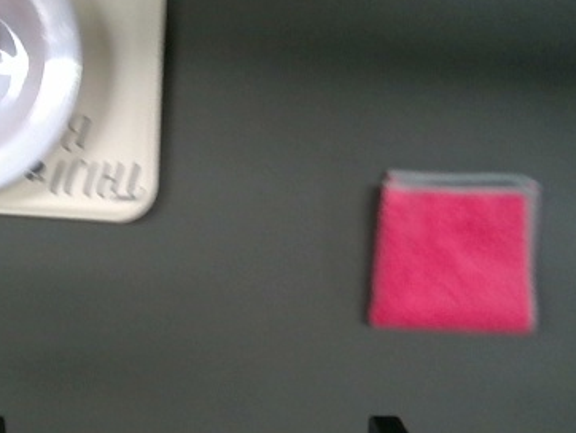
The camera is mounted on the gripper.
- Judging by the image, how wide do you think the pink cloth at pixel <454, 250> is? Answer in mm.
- about 116 mm
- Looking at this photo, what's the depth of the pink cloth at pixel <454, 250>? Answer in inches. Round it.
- about 18 in
